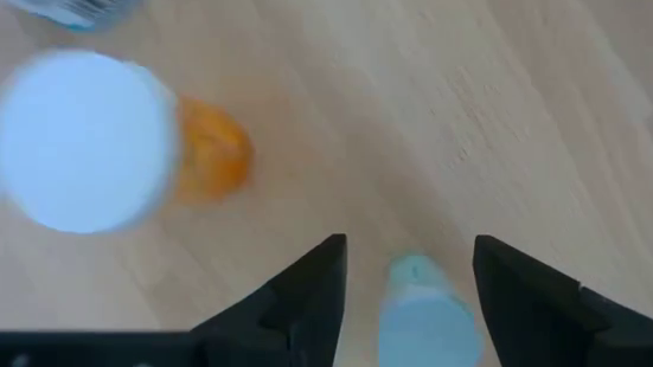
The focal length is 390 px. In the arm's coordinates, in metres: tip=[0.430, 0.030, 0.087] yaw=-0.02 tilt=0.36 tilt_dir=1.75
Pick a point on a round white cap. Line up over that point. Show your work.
Round white cap: at (88, 120)
Going straight down, the gripper lands at: (412, 227)
Gap right in the picture ≈ -0.080 m
Gap up in the picture ≈ 0.033 m
Picture right, in the arm's axes = (cos(yaw), sin(yaw)) = (cos(-0.02), sin(-0.02)) = (1.000, -0.020)
Picture up, in the arm's axes = (-sin(yaw), cos(yaw)) = (0.020, 1.000)
Move = gap right × picture right + gap up × picture up = -0.080 × (1.000, -0.020) + 0.033 × (0.020, 1.000) = (-0.079, 0.035) m
Target = tip + move = (0.430, 0.030) + (-0.079, 0.035) = (0.351, 0.065) m
Length of the move = √((-0.079)² + 0.035²) = 0.086 m
Lined up before the move (within 0.02 m)? 0.086 ≥ 0.02, so no
